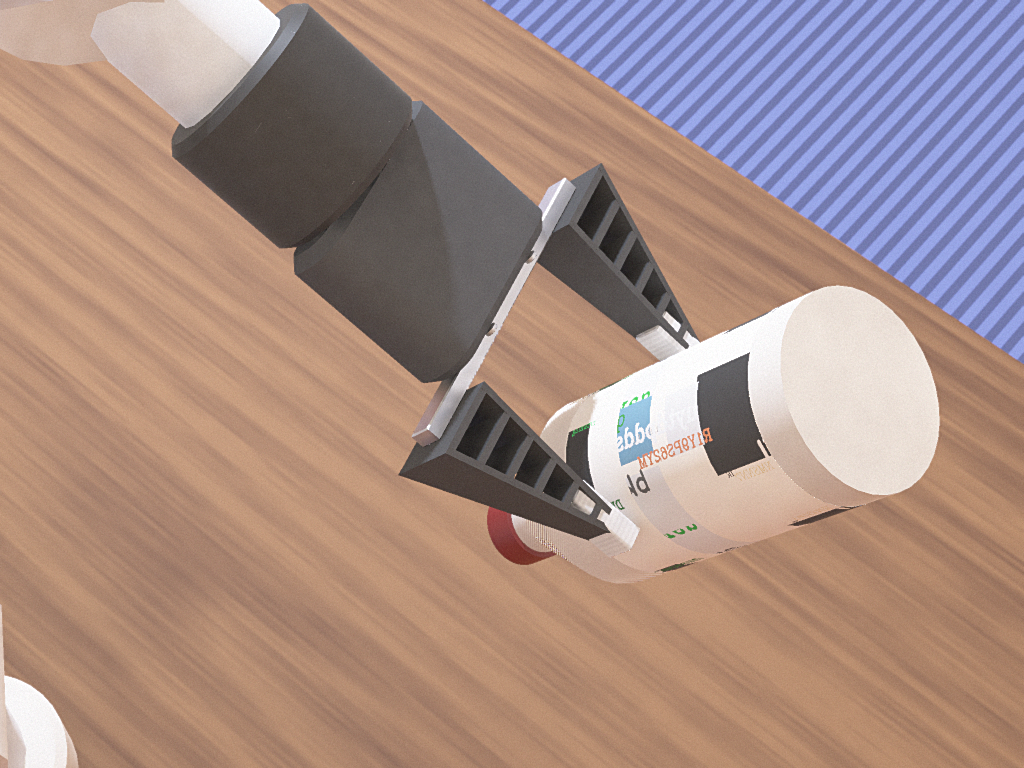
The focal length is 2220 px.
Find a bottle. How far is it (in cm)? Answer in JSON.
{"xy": [744, 437], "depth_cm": 69.8}
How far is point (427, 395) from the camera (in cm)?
104.1
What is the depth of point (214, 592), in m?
0.994
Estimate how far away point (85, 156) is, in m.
1.109
